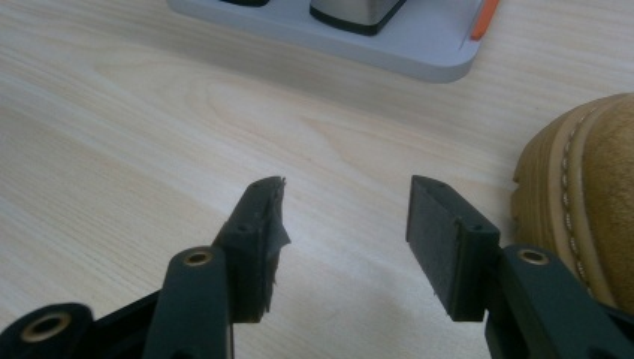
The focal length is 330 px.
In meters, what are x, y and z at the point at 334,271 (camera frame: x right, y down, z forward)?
(0.008, 0.039, 0.139)

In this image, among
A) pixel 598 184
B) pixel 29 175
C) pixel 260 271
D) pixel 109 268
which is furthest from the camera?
pixel 29 175

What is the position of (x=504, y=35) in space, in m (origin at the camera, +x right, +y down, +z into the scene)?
(0.122, -0.094, 0.210)

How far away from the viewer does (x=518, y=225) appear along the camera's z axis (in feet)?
0.42

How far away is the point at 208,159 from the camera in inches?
6.86

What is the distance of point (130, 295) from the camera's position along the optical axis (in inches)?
5.49

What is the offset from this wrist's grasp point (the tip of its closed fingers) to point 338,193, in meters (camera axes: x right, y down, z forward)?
(0.002, 0.000, 0.045)

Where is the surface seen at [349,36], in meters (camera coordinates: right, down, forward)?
(0.020, -0.089, 0.201)

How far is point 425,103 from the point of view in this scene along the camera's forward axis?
0.603ft

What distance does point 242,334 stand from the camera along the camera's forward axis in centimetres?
12.8

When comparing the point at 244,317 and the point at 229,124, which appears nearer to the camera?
the point at 244,317

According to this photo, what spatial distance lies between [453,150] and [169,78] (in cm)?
17.9

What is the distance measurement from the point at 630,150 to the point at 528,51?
13.1 centimetres

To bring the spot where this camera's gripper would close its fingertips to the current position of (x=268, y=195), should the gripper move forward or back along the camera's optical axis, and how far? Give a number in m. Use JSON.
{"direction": "back", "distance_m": 0.024}

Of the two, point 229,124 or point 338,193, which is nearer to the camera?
point 338,193

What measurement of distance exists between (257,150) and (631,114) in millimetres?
150

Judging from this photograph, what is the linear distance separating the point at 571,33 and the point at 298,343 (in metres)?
0.24

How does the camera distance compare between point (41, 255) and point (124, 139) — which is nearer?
point (41, 255)

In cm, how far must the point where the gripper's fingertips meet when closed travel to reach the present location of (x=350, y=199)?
4.4

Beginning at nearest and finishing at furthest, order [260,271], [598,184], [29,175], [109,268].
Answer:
[260,271]
[598,184]
[109,268]
[29,175]

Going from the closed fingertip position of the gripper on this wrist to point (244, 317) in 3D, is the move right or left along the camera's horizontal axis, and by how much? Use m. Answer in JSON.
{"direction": "left", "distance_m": 0.025}

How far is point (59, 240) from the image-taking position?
0.16m

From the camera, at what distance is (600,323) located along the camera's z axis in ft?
0.17

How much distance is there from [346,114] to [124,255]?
132 mm

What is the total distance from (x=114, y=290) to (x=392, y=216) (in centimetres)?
12.8

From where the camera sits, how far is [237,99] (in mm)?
196

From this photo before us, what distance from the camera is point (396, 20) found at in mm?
208
